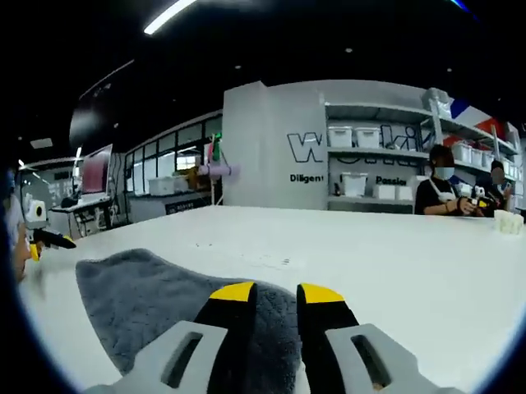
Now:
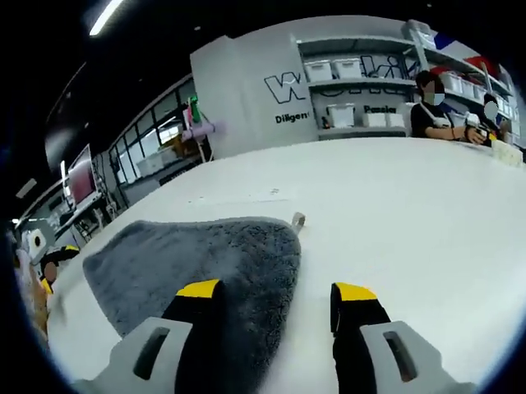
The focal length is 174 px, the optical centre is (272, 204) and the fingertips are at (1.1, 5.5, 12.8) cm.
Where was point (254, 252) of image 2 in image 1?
[269, 318]
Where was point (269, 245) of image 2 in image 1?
[282, 314]
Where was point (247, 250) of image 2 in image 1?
[262, 314]
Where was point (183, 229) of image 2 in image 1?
[195, 280]
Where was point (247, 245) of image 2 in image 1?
[263, 308]
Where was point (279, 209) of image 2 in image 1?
[289, 280]
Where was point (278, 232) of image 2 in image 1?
[290, 303]
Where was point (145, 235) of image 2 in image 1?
[150, 268]
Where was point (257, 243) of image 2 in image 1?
[272, 310]
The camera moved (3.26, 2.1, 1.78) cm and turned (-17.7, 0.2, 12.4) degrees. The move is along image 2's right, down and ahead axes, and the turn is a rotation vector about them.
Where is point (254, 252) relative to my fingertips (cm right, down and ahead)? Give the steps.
Same point in image 1: (269, 318)
Lens distortion: too large to triangulate
Depth by eye ≈ 13.8 cm
Right of the camera = (x − centre x) × depth / focal length = (254 − 272) × 13.8 / 174 = -1.4 cm
Down from the camera = (y − centre y) × depth / focal length = (252 − 204) × 13.8 / 174 = 3.8 cm
Offset = (right, down, depth) − fingertips = (-1.4, 3.8, 13.8) − (1.1, 5.5, 12.8) = (-2.5, -1.7, 1.0) cm
Between the fingers? maybe
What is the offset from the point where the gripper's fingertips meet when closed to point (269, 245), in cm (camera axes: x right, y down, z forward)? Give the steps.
Same point in image 1: (282, 314)
Lens distortion: too large to triangulate
Depth by eye ≈ 14.3 cm
Right of the camera = (x − centre x) × depth / focal length = (269 − 272) × 14.3 / 174 = -0.2 cm
Down from the camera = (y − centre y) × depth / focal length = (245 − 204) × 14.3 / 174 = 3.4 cm
Offset = (right, down, depth) − fingertips = (-0.2, 3.4, 14.3) − (1.1, 5.5, 12.8) = (-1.3, -2.1, 1.5) cm
Between the fingers? no
